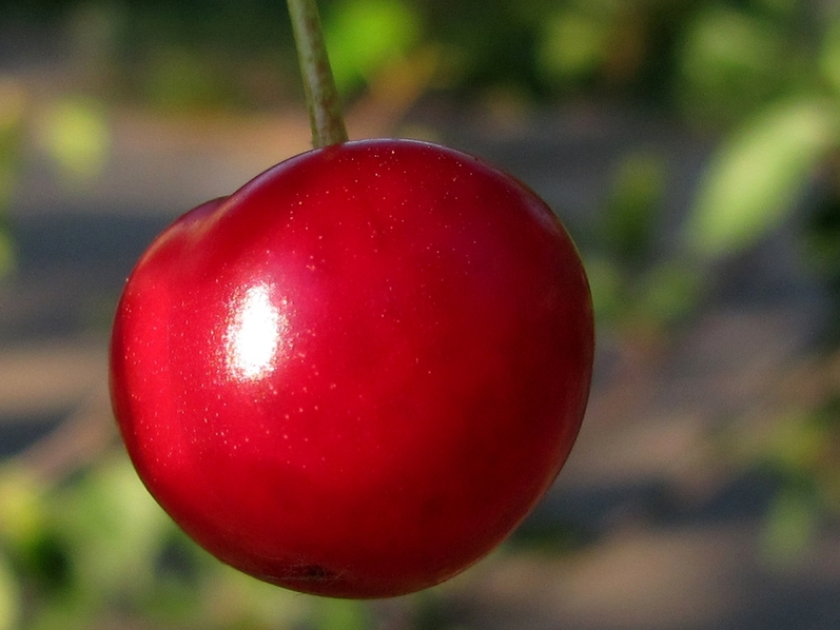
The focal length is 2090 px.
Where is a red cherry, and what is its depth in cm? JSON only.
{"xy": [355, 367], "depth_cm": 8.9}
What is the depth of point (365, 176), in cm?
9.0
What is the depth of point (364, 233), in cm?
9.0
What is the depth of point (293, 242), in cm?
9.0
